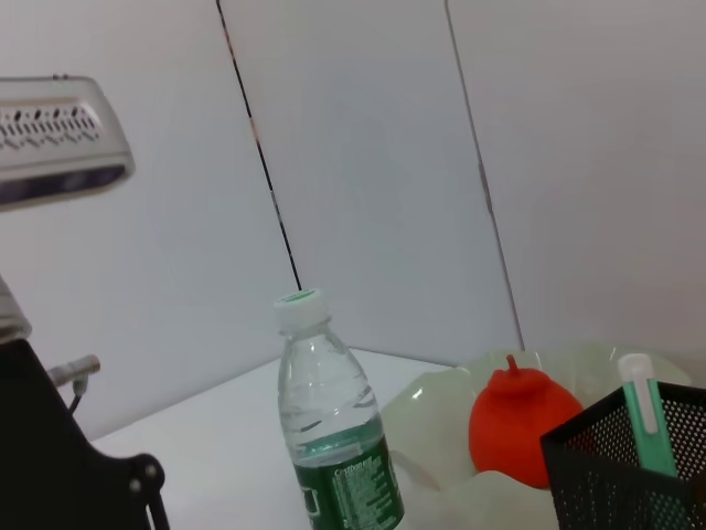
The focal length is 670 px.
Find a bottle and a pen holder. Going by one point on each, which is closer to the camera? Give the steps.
Bottle: pixel (329, 414), depth ≈ 39.0 cm
Pen holder: pixel (601, 488), depth ≈ 27.4 cm
Depths: 27.4 < 39.0
Answer: pen holder
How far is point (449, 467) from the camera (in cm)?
50.1
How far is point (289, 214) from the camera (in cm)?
91.8
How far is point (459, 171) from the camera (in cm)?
63.0
